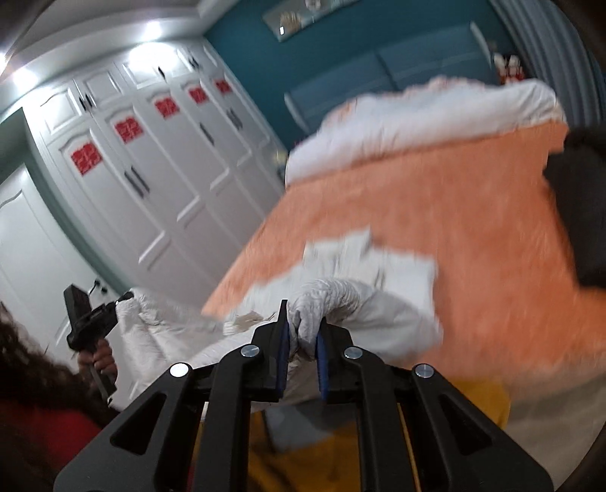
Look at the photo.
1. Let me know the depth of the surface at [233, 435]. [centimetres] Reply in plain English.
4.1cm.
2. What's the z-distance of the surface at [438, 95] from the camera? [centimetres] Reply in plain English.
Maybe 100.7cm.
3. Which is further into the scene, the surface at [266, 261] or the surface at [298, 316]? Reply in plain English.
The farther one is the surface at [266, 261].
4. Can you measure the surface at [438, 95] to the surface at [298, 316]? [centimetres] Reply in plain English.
The distance is about 153.5cm.
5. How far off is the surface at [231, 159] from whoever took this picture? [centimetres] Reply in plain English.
I'd estimate 186.2cm.
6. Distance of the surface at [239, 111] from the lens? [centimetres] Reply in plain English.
Approximately 201.5cm.
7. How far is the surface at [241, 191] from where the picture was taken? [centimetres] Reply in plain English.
Depth: 192.5cm.
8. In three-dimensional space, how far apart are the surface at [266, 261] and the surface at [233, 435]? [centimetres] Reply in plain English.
I'd say 87.0cm.
